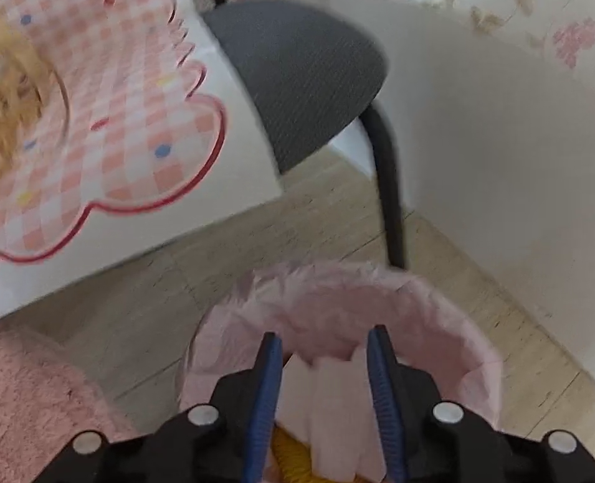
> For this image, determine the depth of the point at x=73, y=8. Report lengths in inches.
14.5
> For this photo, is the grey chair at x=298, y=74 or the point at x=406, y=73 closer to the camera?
grey chair at x=298, y=74
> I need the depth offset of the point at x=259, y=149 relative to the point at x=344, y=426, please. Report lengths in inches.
-7.7
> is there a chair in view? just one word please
yes
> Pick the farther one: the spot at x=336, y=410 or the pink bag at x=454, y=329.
spot at x=336, y=410
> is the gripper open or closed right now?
the gripper is open, with a gap between its two fingers.
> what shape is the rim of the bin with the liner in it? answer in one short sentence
the rim is round.
